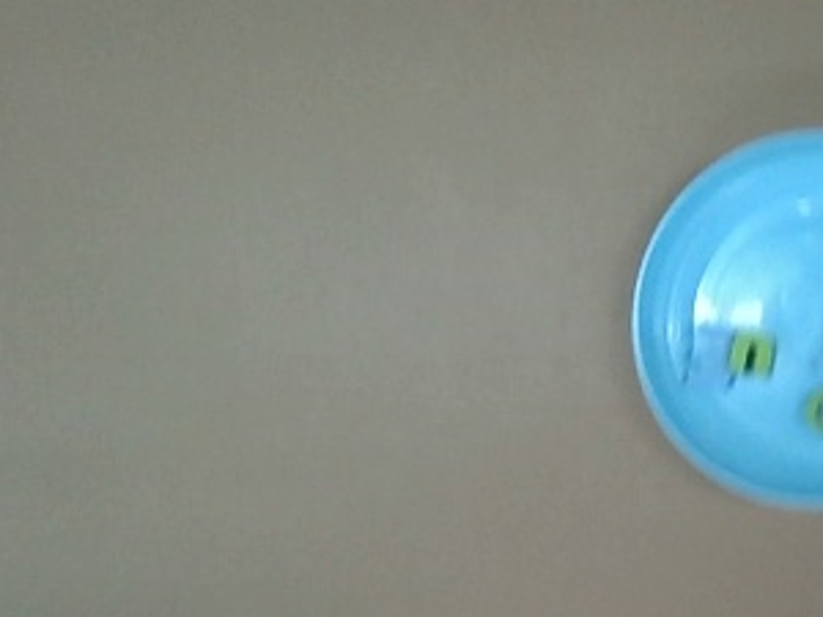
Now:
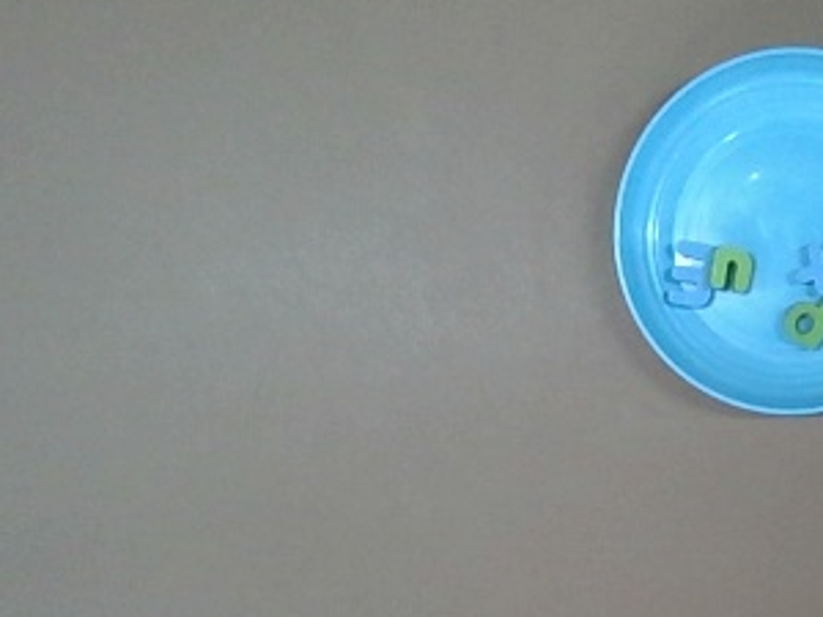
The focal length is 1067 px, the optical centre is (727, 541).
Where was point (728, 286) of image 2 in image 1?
[748, 370]
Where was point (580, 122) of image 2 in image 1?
[605, 199]
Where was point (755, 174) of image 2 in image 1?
[780, 256]
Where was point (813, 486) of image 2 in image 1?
out of view
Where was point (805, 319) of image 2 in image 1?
out of view
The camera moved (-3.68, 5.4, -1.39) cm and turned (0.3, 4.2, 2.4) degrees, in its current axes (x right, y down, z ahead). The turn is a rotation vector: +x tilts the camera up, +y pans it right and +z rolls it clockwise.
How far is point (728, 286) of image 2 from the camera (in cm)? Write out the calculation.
In image 1: (748, 370)
Lens distortion: small
Without the rotation = (748, 370) rotated by (-0.3, -4.2, -2.4) degrees = (663, 376)
Parallax in y = 376 − 286 = 90 px
Pixels from centre = 376 − 541 = -165 px
Depth = (focal length × move down − pixels from centre × move ahead) / parallax = (1067 × 5.4 − (-165) × (-1.39)) / 90 = (5761.8 − 229.35) / 90 = 5532.45 / 90 = 61.5 cm
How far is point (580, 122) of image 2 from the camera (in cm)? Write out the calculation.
In image 1: (605, 199)
Lens distortion: small
Without the rotation = (605, 199) rotated by (-0.3, -4.2, -2.4) degrees = (511, 208)
Parallax in y = 208 − 122 = 86 px
Pixels from centre = 208 − 541 = -333 px
Depth = (focal length × move down − pixels from centre × move ahead) / parallax = (1067 × 5.4 − (-333) × (-1.39)) / 86 = (5761.8 − 462.87) / 86 = 5298.93 / 86 = 61.6 cm
